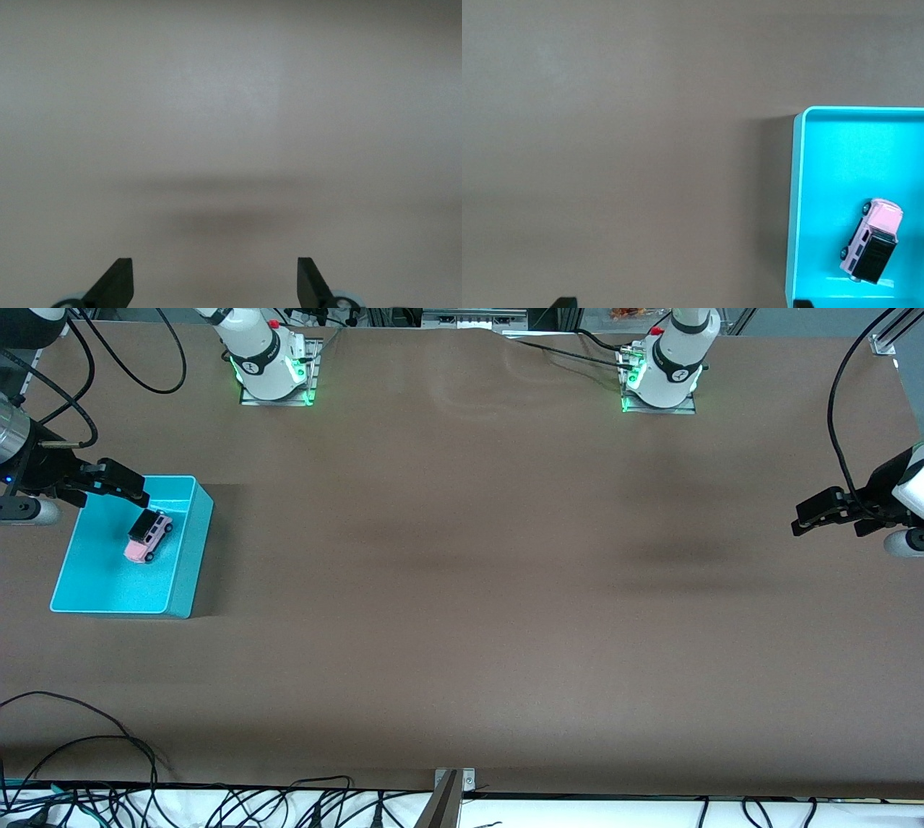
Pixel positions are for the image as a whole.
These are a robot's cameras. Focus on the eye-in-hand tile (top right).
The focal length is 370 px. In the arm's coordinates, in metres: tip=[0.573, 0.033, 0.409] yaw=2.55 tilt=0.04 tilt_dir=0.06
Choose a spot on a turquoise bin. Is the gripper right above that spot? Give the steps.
Turquoise bin: pixel (797, 211)
Going straight down, the gripper lands at: (712, 177)
Offset right in the picture ≈ 0.111 m
Offset up in the picture ≈ -0.032 m
Picture right, in the arm's axes = (cos(yaw), sin(yaw)) = (cos(2.55), sin(2.55)) = (-0.830, 0.558)
Picture up, in the arm's axes = (-sin(yaw), cos(yaw)) = (-0.558, -0.830)
Move = offset right × picture right + offset up × picture up = 0.111 × (-0.830, 0.558) + (-0.032) × (-0.558, -0.830) = (-0.074, 0.088) m
Target = tip + move = (0.573, 0.033) + (-0.074, 0.088) = (0.499, 0.121) m
Length of the move = √((-0.074)² + 0.088²) = 0.115 m
Lined up (within 0.02 m)? 0.115 ≥ 0.02, so no
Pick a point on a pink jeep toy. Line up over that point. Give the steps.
Pink jeep toy: pixel (870, 240)
Going straight down, the gripper lands at: (712, 177)
Offset right in the picture ≈ 0.220 m
Offset up in the picture ≈ -0.081 m
Picture right, in the arm's axes = (cos(yaw), sin(yaw)) = (cos(2.55), sin(2.55)) = (-0.830, 0.558)
Picture up, in the arm's axes = (-sin(yaw), cos(yaw)) = (-0.558, -0.830)
Move = offset right × picture right + offset up × picture up = 0.220 × (-0.830, 0.558) + (-0.081) × (-0.558, -0.830) = (-0.137, 0.190) m
Target = tip + move = (0.573, 0.033) + (-0.137, 0.190) = (0.436, 0.223) m
Length of the move = √((-0.137)² + 0.190²) = 0.234 m
Lined up before the move (within 0.02 m)? 0.234 ≥ 0.02, so no
